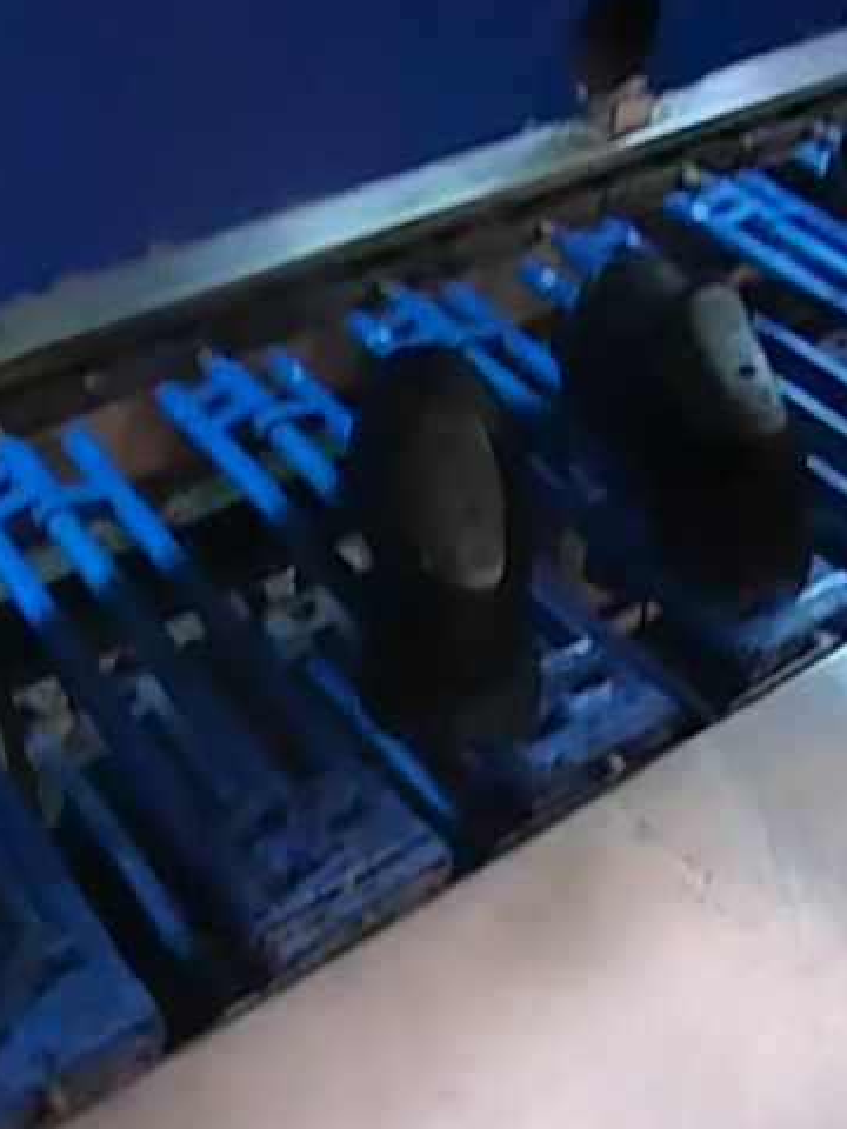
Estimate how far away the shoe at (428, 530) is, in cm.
72.2
